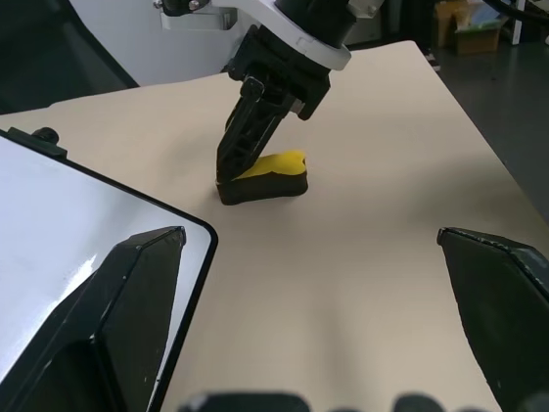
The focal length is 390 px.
range to pixel (268, 18): 0.22 m
the eraser near (265, 178) camera range: 0.32 m
sensor-to-pixel (92, 77) distance: 0.88 m
Distance (the eraser near (265, 178), pixel (92, 77)): 0.75 m
distance from camera to pixel (238, 213): 0.31 m
estimated 3D distance, pixel (268, 18) to pixel (70, 302): 0.21 m
